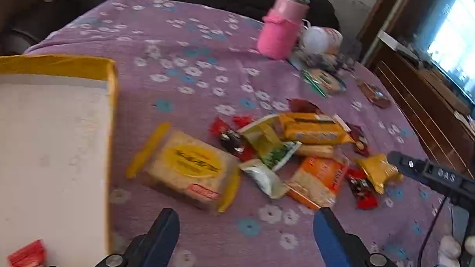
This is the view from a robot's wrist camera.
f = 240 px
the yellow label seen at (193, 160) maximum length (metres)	0.059
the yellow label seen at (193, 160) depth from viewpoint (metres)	0.237
